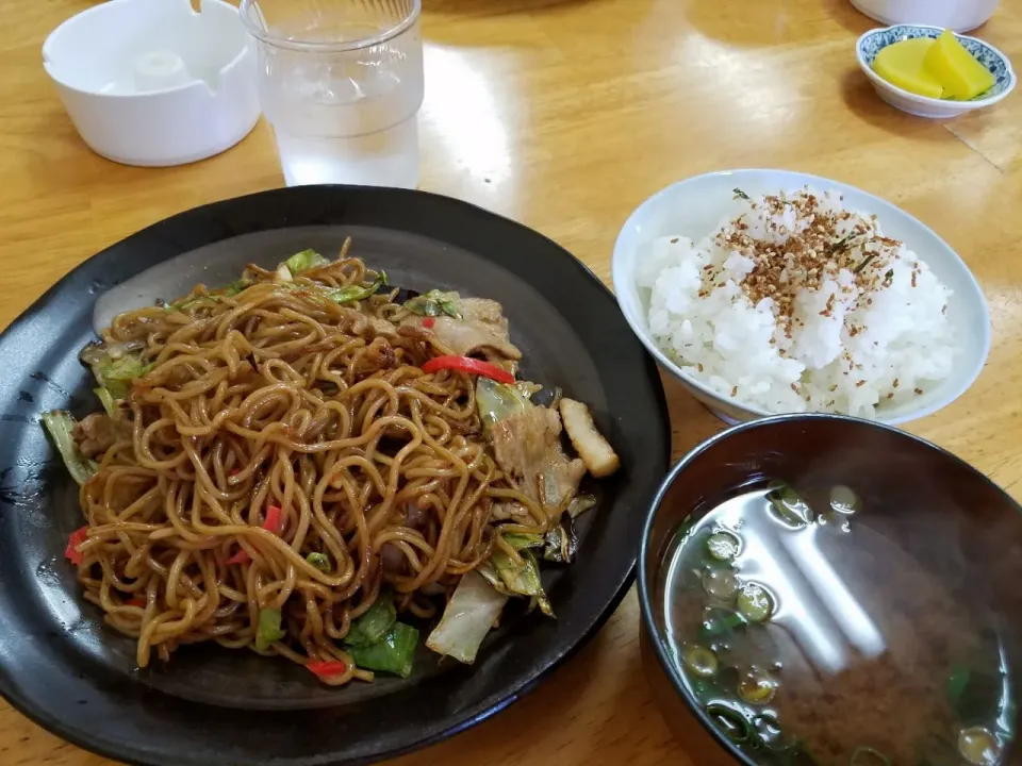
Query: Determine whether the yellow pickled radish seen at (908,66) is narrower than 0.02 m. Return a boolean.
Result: False
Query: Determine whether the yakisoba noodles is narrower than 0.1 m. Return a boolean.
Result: False
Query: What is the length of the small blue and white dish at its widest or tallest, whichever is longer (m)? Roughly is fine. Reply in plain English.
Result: Around 0.08 m long.
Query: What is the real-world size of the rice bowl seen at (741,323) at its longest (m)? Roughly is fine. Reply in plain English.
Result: 0.13 m, roughly.
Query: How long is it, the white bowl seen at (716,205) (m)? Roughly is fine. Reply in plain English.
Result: That's around 0.14 m.
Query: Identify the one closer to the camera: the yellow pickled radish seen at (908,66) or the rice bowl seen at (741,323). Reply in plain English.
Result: The rice bowl is nearer the lens.
